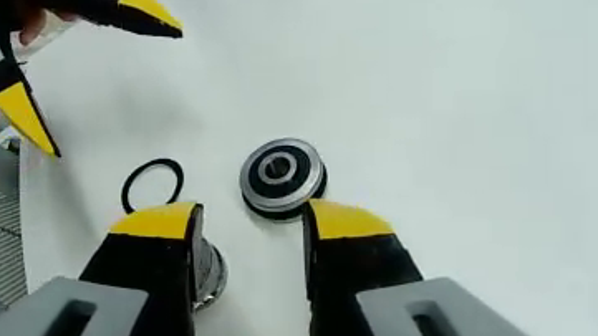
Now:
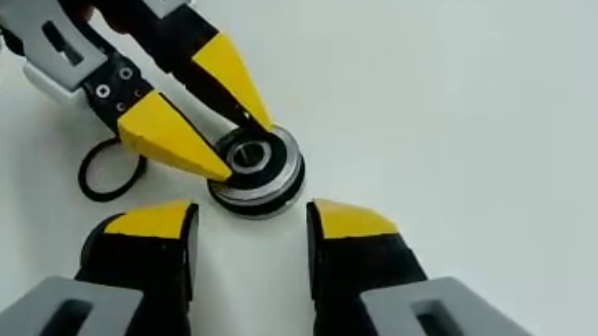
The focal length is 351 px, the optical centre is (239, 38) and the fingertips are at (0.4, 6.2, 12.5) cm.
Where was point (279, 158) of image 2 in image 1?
[303, 168]
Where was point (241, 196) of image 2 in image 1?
[270, 203]
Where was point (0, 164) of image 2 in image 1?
[43, 190]
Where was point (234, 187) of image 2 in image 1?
[264, 196]
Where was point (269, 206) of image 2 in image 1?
[295, 211]
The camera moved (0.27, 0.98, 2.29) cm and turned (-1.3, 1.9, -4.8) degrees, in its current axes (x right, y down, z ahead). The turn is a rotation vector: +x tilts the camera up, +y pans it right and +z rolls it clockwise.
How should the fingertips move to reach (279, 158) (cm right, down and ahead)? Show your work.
Match in image 1: (303, 168)
Lens distortion: small
With the camera's turn undone = (303, 168) rotated by (1.3, -1.9, 4.8) degrees = (280, 163)
Shift in y = 163 - 158 = 5 px, too small to triangulate
Estimated depth ≈ 14.0 cm
Right of the camera ≈ 1.7 cm
Down from the camera ≈ 5.0 cm
From the fingertips = (right, down, depth) - fingertips = (1.7, 5.0, 14.0) - (0.4, 6.2, 12.5) = (1.3, -1.2, 1.5) cm
Would closing now pinch that exact spot? maybe
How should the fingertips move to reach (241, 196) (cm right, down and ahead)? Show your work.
Match in image 1: (270, 203)
Lens distortion: too large to triangulate
Estimated depth ≈ 13.2 cm
Right of the camera ≈ 0.1 cm
Down from the camera ≈ 6.4 cm
From the fingertips = (right, down, depth) - fingertips = (0.1, 6.4, 13.2) - (0.4, 6.2, 12.5) = (-0.3, 0.2, 0.7) cm
Would closing now pinch that exact spot? maybe
